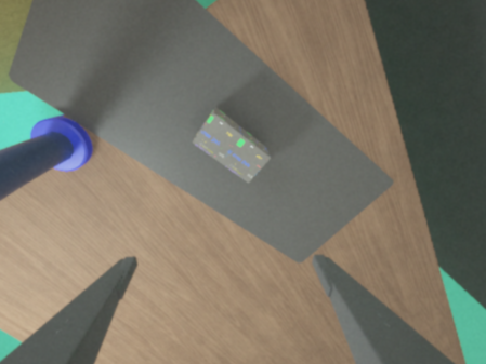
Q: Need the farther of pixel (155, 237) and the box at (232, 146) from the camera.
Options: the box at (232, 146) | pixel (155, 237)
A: pixel (155, 237)
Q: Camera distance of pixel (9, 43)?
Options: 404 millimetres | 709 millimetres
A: 709 millimetres
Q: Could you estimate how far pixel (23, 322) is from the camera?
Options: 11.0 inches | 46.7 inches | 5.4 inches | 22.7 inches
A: 22.7 inches
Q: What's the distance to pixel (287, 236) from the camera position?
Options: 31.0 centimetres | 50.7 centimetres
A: 50.7 centimetres
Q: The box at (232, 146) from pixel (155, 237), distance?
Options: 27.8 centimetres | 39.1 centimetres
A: 27.8 centimetres
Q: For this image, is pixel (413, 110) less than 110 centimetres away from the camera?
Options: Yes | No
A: Yes
